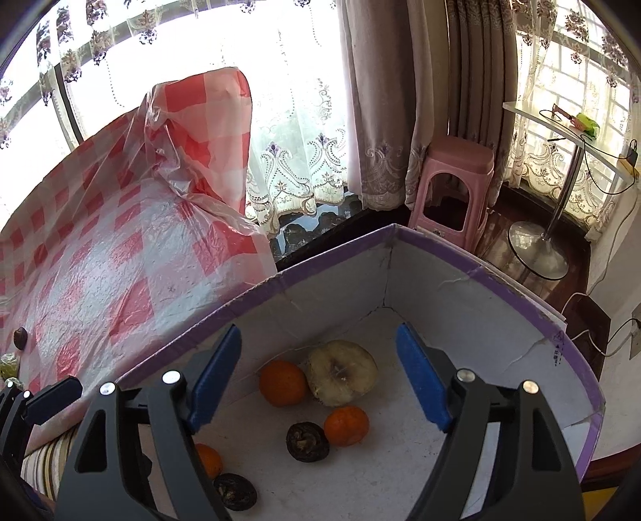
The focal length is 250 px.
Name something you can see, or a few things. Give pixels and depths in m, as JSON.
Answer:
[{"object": "purple-rimmed box", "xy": [473, 277], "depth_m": 0.159}, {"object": "pale wrapped fruit", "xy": [343, 373], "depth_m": 0.202}]

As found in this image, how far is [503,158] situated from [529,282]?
2.146 ft

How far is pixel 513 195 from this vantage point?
114.7 centimetres

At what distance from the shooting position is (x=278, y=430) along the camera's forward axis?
0.194 meters

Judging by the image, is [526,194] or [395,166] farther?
[526,194]

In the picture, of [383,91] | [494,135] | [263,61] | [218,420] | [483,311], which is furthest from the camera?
[494,135]

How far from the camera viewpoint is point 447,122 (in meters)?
1.031

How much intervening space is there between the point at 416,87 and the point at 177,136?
789mm

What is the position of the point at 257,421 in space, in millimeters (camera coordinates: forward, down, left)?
(202, 155, 61)

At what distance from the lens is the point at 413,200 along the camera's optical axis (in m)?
1.040

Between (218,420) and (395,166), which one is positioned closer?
(218,420)

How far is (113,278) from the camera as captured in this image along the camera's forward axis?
209mm

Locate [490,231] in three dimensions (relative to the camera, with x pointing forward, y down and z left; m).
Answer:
(1.171, -0.187, -0.989)

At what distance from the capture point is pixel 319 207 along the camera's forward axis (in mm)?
1180

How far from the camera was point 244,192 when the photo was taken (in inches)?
14.75

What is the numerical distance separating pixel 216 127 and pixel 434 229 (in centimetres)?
97.8

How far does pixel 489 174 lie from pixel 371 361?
930mm

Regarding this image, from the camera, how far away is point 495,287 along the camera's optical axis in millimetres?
146
